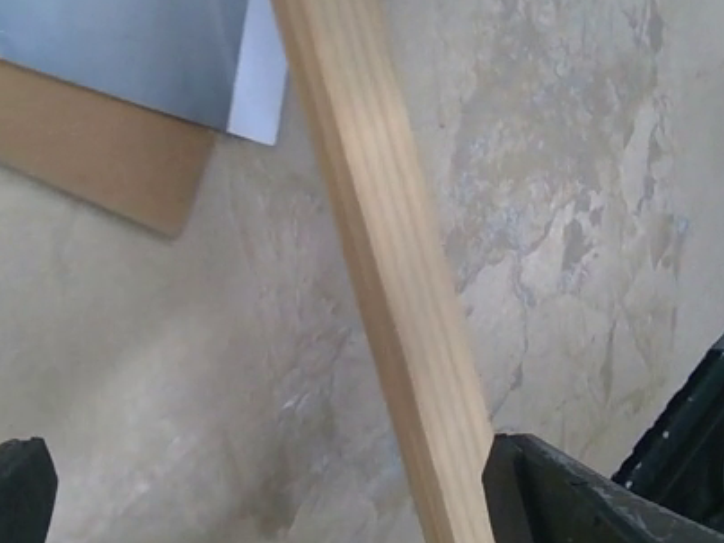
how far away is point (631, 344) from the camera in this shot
35.0 cm
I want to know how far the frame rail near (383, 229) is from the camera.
17.7 cm
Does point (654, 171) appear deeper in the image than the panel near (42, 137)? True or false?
true
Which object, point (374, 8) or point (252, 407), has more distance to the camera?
point (252, 407)
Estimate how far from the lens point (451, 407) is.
18.5 cm
